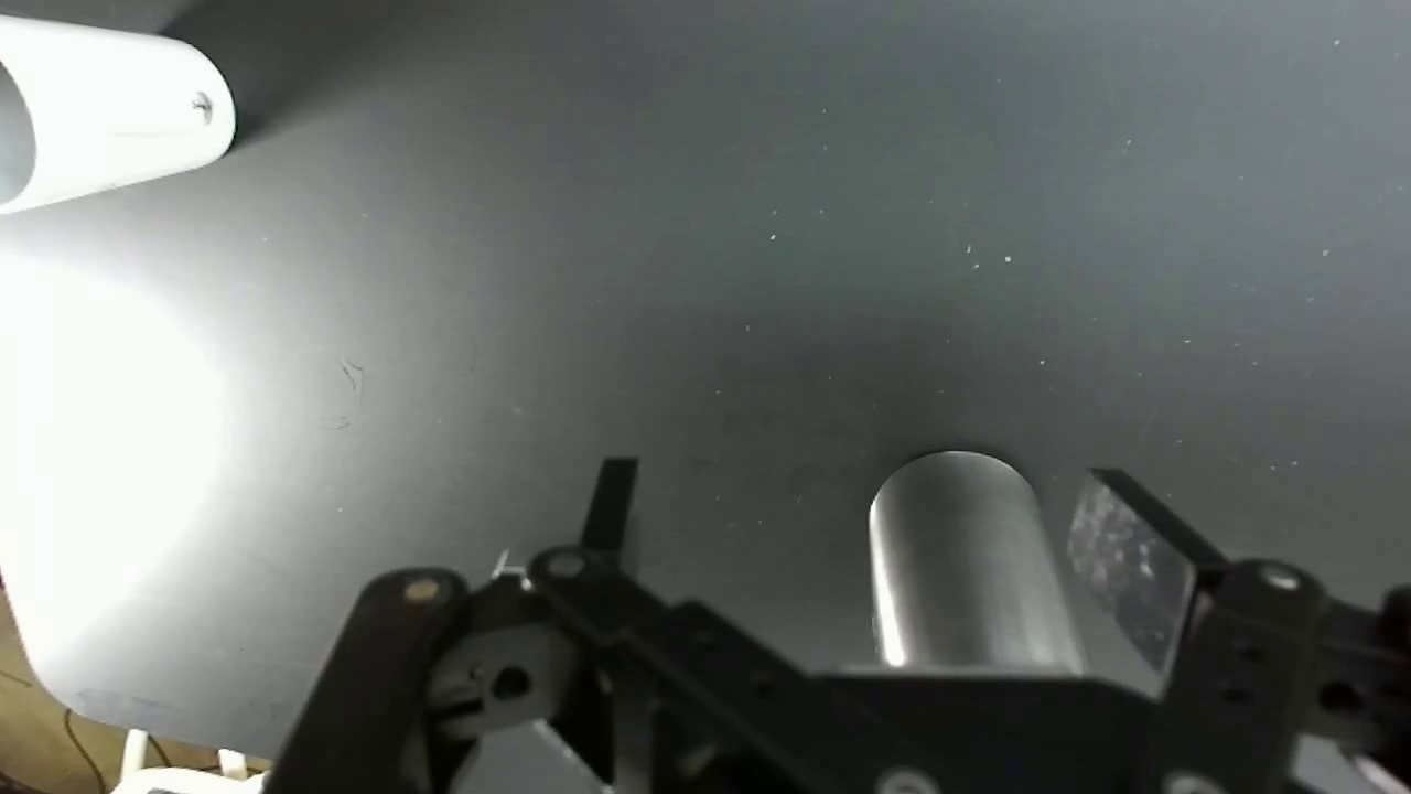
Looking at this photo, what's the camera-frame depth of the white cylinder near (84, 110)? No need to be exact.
14 inches, roughly.
